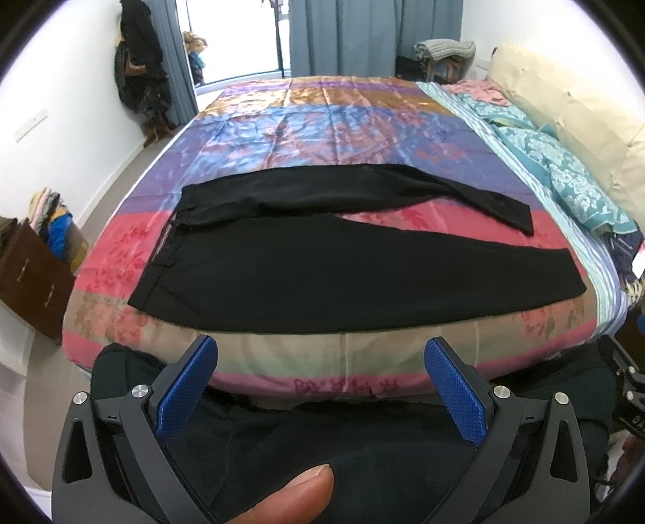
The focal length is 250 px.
The depth of point (371,109) is 87.9 centimetres.
From the camera's viewpoint, the farther of point (143,252) and point (228,390) is point (143,252).
Seen from the camera, of point (504,211) and point (389,73) the further one is point (389,73).
As far as I can tell, point (143,140) is 185.8 centimetres from the camera.
Along the camera's viewing axis, point (266,65) is 249.4 centimetres out.
The vector from point (228,390) to point (143,252) has a length of 33.7 centimetres.
